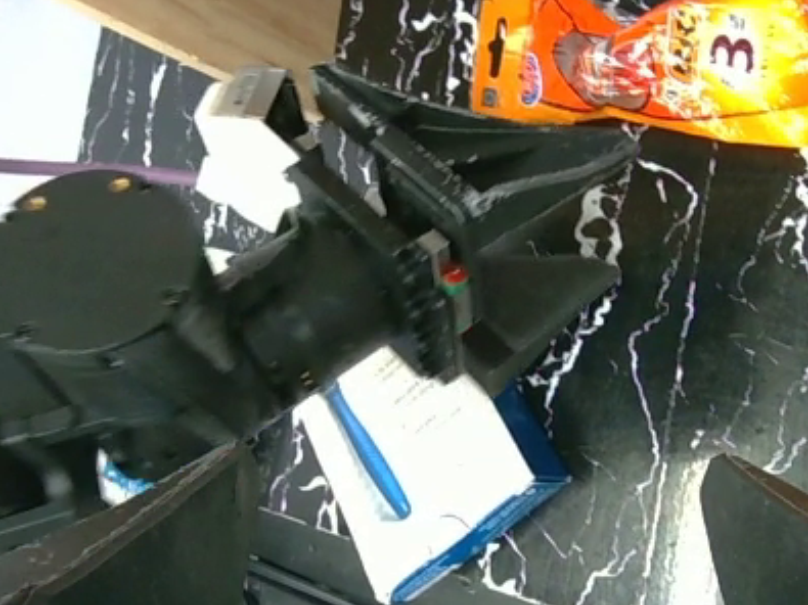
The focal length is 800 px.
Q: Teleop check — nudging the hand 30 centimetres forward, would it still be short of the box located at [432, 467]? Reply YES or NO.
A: NO
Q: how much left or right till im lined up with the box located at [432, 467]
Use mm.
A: 21 millimetres to the left to line up with the box located at [432, 467].
